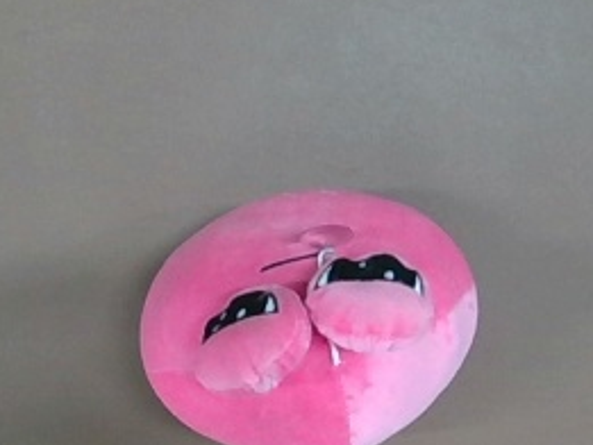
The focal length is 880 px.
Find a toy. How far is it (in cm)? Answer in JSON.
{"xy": [310, 321], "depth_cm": 40.9}
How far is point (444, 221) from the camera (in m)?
0.557
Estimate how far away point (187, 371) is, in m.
0.456
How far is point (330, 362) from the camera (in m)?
0.417
